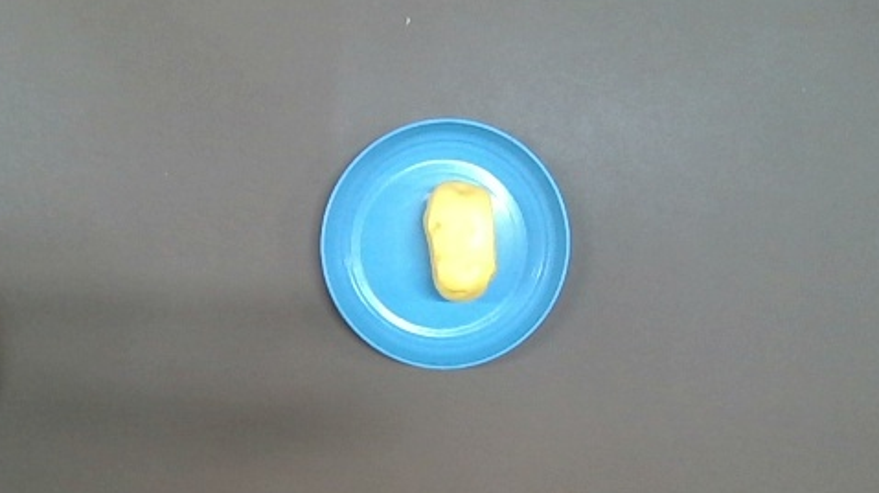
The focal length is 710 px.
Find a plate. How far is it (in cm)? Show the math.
Position in the image: (376, 263)
Edge pixels: (320, 244), (569, 244)
Size in pixels = 569 - 320 = 249 px
Real size ≈ 19.7 cm
Distance from the camera = focal length * real size / size in pixels = 710 * 19.7 / 249 = 56.2 cm
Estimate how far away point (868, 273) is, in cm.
57.4
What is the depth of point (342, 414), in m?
0.61
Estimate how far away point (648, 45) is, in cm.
54.8
